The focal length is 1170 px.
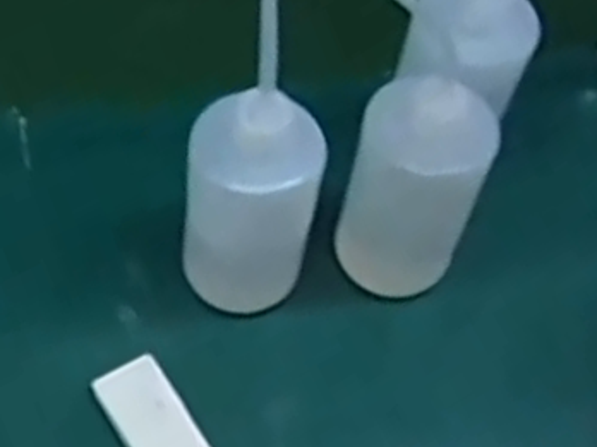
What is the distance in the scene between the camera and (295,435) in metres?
0.702

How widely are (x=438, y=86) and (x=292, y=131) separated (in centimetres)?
8.1

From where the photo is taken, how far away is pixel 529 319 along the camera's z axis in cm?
76.5

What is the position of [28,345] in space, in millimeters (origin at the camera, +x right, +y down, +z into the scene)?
(-167, 75, 713)

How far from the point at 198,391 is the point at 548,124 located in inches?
12.64

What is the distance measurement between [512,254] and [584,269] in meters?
0.049

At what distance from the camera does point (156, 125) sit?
31.40 inches

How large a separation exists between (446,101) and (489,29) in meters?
0.084

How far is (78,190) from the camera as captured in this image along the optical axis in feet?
2.530

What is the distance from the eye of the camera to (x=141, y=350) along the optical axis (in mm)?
717

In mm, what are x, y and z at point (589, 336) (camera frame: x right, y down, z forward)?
(185, 73, 764)

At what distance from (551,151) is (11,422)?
0.406m

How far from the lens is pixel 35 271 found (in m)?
0.741

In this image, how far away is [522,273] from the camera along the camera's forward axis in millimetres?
779

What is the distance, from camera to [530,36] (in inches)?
27.96

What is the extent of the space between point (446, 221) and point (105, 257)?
21.8 centimetres

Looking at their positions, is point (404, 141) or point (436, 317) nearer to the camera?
point (404, 141)

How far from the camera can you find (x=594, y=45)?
34.19 inches

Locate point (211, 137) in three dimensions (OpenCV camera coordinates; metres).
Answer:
(-0.047, -0.046, 0.631)
